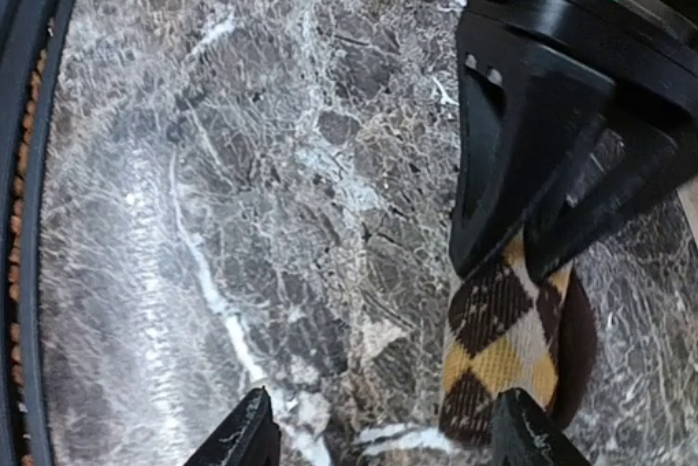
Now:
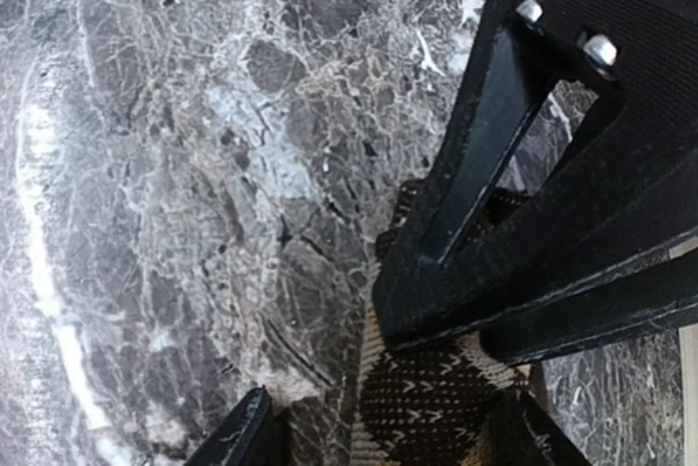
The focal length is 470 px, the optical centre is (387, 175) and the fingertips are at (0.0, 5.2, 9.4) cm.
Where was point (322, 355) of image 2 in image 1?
[404, 308]
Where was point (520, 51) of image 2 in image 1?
[481, 83]
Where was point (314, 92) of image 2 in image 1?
[368, 138]
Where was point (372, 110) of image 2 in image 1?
[411, 141]
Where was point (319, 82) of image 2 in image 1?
[371, 131]
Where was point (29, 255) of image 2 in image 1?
[198, 277]
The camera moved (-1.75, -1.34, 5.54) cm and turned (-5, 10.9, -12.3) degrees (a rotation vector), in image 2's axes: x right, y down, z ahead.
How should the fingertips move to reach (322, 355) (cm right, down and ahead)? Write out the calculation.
Same point in image 1: (404, 308)
Lens distortion: small
Corrected for the turn = (404, 308) rotated by (5, -10.9, 12.3) degrees = (291, 258)
Parallax in y = 258 − 355 = -97 px
Pixels from centre = 258 − 175 = 83 px
Depth = (focal length × move down − pixels from centre × move ahead) / parallax = (470 × (-1.34) − 83 × 5.54) / (-97) = (-629.8 − 459.82) / (-97) = -1089.62 / (-97) = 11.2 cm
Right of the camera ≈ -1.6 cm
Down from the camera ≈ 4.5 cm
Offset = (right, down, depth) − fingertips = (-1.6, 4.5, 11.2) − (0.0, 5.2, 9.4) = (-1.6, -0.7, 1.8) cm
Would the fingertips close on that exact spot? no
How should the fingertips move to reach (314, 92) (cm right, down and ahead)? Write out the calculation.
Same point in image 1: (368, 138)
Lens distortion: small
Corrected for the turn = (368, 138) rotated by (5, -10.9, 12.3) degrees = (290, 82)
Parallax in x = 290 − 314 = -24 px
Pixels from centre = 290 − 387 = -97 px
Depth = (focal length × move right − pixels from centre × move ahead) / parallax = (470 × (-1.75) − (-97) × 5.54) / (-24) = (-822.5 − (-537.38)) / (-24) = -285.12 / (-24) = 11.9 cm
Right of the camera = (x − centre x) × depth / focal length = (314 − 387) × 11.9 / 470 = -1.8 cm
Down from the camera = (y − centre y) × depth / focal length = (92 − 175) × 11.9 / 470 = -2.1 cm
Offset = (right, down, depth) − fingertips = (-1.8, -2.1, 11.9) − (0.0, 5.2, 9.4) = (-1.8, -7.3, 2.5) cm
Would the fingertips close on that exact spot? no
